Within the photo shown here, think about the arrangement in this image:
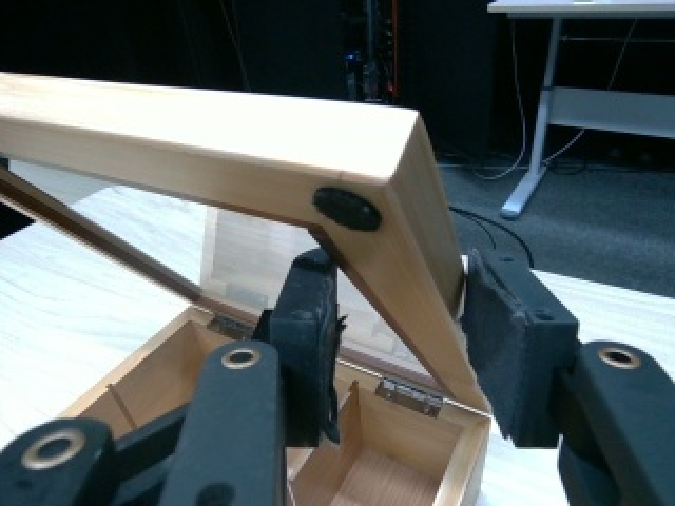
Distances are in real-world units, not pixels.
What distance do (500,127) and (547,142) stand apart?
0.702ft

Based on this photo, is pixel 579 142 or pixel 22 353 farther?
pixel 579 142

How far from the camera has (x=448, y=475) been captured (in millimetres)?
212

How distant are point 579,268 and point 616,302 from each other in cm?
119.0

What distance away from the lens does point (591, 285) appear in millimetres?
438

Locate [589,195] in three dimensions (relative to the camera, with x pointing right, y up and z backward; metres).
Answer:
(1.059, 0.244, -1.861)

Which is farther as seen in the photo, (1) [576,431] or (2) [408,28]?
(2) [408,28]

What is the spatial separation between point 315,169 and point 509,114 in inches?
85.42

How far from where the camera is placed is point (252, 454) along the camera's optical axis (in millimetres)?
51

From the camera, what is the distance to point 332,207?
6.9 centimetres

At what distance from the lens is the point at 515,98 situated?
194.3cm

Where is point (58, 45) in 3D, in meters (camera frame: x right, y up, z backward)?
(-0.778, 0.581, -1.314)

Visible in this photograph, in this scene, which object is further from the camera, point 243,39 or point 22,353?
point 243,39

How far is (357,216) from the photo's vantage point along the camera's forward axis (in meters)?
0.068

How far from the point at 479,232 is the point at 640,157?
1010 millimetres

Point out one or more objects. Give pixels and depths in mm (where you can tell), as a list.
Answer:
- lid (178, 127)
- box (380, 443): 300 mm

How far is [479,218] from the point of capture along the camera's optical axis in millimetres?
1782

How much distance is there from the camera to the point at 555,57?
1601mm
